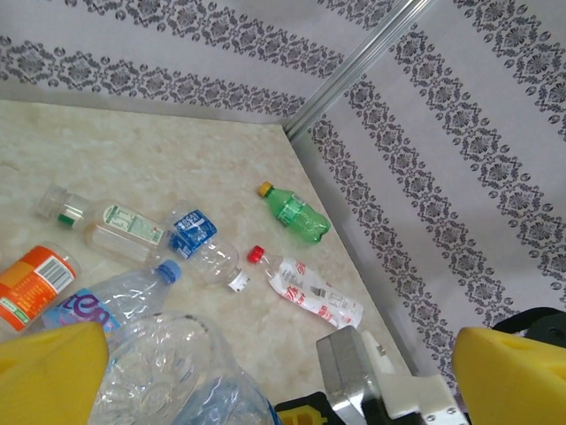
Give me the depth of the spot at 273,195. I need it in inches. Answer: I'd estimate 27.7 inches.
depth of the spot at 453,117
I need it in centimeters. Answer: 65.3 centimeters or so.
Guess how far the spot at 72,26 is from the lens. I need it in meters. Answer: It's 0.448 meters away.
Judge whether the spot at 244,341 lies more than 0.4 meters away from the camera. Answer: Yes
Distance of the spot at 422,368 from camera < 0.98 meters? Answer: Yes
